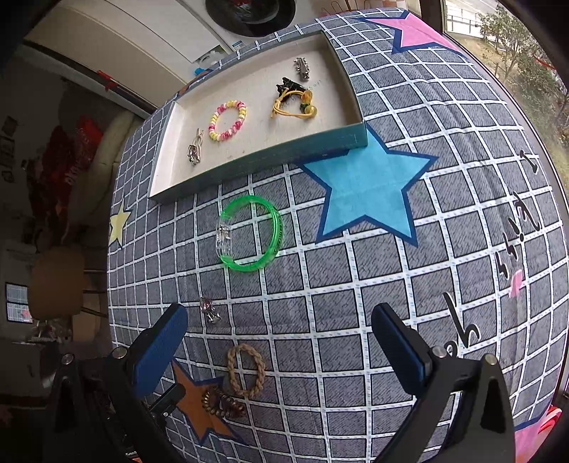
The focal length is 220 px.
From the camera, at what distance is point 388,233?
16.3 cm

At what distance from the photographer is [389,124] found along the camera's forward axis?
17.3 centimetres

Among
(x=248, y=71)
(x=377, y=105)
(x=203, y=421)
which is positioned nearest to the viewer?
(x=377, y=105)

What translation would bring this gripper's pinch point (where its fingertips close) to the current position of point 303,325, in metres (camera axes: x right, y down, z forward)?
(0.021, 0.036, 0.053)

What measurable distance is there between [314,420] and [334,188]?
0.223 metres

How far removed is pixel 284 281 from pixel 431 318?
13.4cm

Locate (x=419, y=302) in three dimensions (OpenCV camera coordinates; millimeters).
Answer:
(112, 47, 143)

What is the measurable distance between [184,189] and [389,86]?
280 mm

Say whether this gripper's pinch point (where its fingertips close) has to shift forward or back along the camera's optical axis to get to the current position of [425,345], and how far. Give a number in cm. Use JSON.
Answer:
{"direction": "back", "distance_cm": 6.3}

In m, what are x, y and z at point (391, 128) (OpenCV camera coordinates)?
(0.110, -0.112, 0.172)

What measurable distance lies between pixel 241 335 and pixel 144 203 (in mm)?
289

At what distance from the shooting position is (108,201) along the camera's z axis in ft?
3.596

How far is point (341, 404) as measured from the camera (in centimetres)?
15.2

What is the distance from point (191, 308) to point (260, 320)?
0.098m

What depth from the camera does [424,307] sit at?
0.140 meters

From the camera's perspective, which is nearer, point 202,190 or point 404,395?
point 404,395

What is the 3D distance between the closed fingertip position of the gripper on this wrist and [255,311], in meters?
0.082

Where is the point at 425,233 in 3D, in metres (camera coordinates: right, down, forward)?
(0.119, -0.008, 0.148)

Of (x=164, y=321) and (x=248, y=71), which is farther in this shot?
(x=248, y=71)

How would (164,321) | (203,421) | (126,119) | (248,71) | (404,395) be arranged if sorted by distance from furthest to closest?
(126,119) > (248,71) > (203,421) > (404,395) > (164,321)

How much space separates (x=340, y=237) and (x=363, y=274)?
37 mm

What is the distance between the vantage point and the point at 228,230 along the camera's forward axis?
0.766ft

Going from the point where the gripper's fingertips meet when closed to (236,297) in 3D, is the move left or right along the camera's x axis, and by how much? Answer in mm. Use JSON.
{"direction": "left", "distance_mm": 44}

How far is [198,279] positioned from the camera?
0.243m

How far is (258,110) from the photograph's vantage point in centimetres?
24.4

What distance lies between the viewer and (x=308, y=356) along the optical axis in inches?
6.85

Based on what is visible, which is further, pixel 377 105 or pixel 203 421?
pixel 203 421
